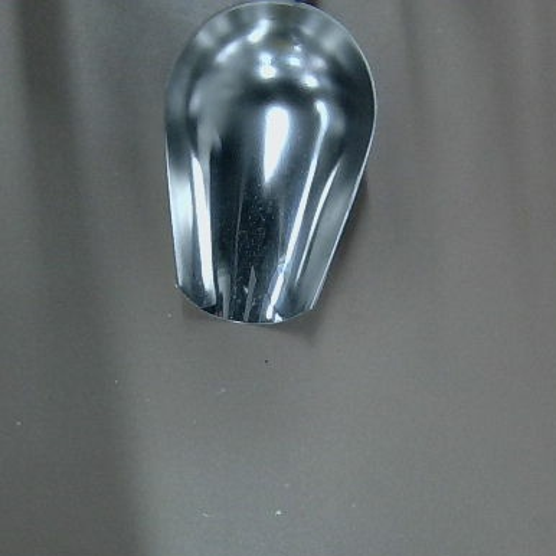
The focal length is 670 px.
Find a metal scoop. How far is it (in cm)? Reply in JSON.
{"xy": [271, 92], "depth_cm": 31.3}
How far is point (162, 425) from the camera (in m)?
0.35
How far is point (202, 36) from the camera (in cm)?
31.2
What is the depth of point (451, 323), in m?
0.35
